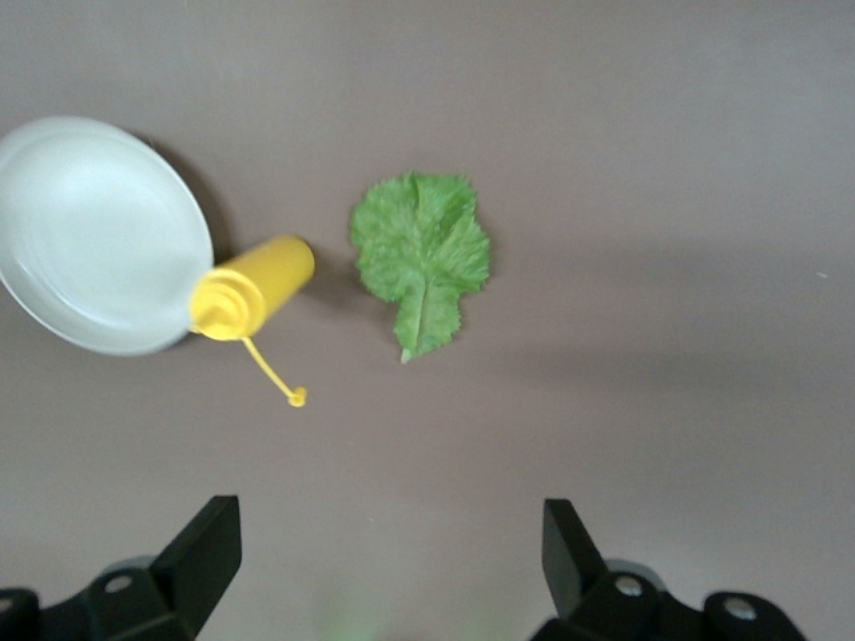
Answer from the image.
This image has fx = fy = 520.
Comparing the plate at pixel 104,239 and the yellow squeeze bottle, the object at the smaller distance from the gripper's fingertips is the yellow squeeze bottle.
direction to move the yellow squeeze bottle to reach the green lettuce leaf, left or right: right
